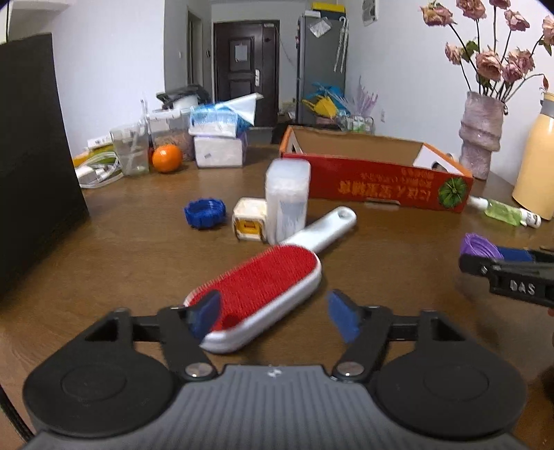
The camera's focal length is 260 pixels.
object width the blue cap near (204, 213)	52 millimeters
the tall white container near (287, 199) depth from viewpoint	252 millimeters
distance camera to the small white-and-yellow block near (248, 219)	290 millimeters
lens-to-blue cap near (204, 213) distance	333 millimeters
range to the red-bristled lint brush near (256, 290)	197 millimeters
